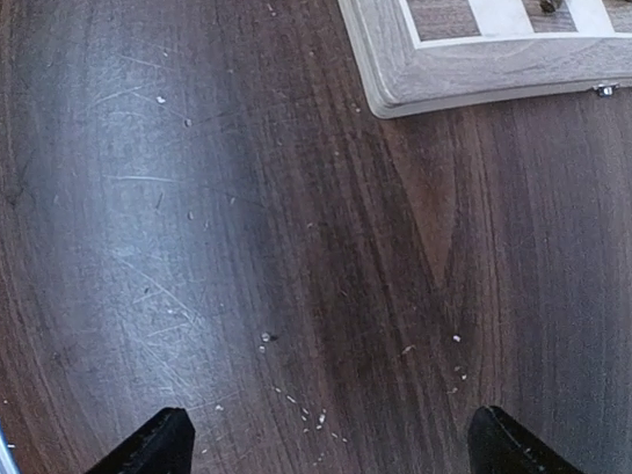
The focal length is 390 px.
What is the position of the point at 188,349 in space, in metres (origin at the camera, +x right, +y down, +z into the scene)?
(-0.060, 0.053, 0.173)

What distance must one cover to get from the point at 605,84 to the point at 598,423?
0.665 ft

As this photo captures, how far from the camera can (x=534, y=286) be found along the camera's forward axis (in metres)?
0.178

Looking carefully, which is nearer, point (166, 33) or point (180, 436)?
point (180, 436)

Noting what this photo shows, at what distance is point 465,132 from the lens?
0.572ft

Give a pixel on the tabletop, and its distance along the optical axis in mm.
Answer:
(331, 414), 176 mm

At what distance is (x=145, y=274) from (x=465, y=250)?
15.0cm

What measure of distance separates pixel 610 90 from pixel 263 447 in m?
0.273

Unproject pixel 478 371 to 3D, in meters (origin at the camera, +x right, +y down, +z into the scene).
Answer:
(0.081, 0.068, 0.178)

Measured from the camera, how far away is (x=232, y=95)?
0.561 ft

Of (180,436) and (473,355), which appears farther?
(473,355)

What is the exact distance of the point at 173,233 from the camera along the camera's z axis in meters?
0.172

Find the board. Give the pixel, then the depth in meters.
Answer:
[470, 66], 0.149 meters

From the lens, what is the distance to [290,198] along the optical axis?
0.173 metres

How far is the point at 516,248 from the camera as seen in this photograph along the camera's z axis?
177 mm

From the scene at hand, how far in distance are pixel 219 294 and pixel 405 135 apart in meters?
0.112

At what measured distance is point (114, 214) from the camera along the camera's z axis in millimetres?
171

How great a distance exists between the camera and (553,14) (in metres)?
0.150

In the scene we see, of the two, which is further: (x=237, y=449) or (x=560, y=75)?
(x=237, y=449)
